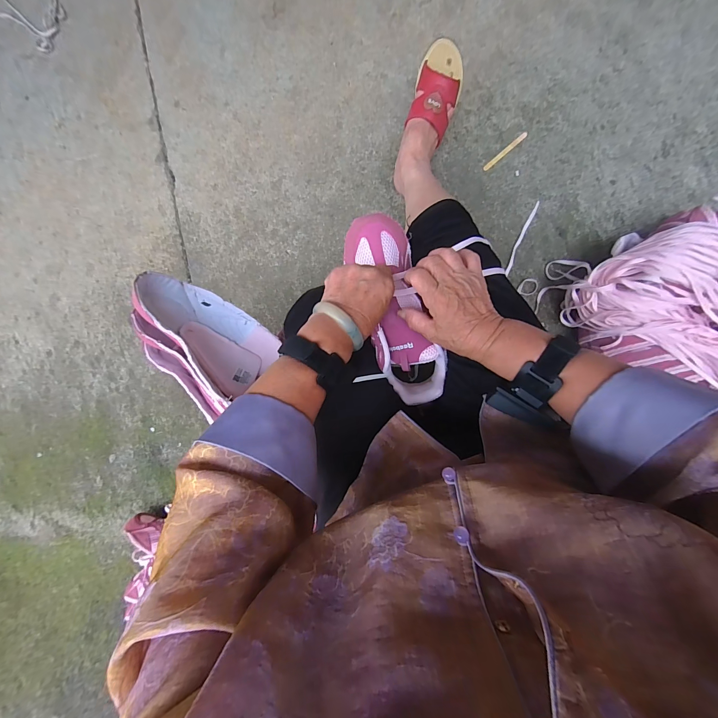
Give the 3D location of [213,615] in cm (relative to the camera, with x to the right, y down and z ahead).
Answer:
(-8.3, 14.5, 17.8)

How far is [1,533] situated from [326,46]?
1679mm

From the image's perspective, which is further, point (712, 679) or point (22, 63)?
point (22, 63)

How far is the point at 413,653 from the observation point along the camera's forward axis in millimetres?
169

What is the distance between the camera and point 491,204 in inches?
28.08

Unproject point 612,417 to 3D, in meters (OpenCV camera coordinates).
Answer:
(0.200, 0.047, 0.248)

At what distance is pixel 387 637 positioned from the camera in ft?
0.578

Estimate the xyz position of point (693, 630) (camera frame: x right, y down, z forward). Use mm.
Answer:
(162, 132, 153)

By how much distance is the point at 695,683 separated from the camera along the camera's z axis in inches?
5.64

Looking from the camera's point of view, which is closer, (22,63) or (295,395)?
(295,395)

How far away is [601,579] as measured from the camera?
0.595 ft

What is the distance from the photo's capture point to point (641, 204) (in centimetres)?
67.7

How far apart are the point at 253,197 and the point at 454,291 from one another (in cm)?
67.2

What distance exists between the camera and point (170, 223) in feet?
2.679

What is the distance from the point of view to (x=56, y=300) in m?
0.877

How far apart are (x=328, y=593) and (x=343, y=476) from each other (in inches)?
6.37

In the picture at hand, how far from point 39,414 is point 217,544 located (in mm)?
1116

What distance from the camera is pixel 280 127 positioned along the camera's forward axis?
0.760 metres

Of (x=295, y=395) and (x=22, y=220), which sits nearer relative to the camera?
(x=295, y=395)

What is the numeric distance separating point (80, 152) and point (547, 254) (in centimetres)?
121.0

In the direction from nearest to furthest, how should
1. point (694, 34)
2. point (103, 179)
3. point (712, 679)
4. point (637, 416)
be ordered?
1. point (712, 679)
2. point (637, 416)
3. point (694, 34)
4. point (103, 179)

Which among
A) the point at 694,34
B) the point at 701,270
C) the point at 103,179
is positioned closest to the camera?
the point at 701,270

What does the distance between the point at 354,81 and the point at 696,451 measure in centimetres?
90.9
